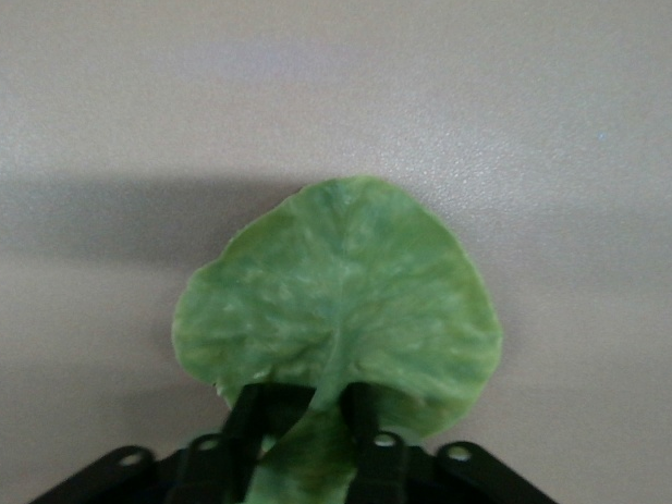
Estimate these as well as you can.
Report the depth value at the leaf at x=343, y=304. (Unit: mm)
142

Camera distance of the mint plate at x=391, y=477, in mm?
Not visible.

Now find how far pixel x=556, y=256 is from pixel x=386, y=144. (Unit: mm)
73

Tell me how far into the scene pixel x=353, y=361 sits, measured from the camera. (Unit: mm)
143

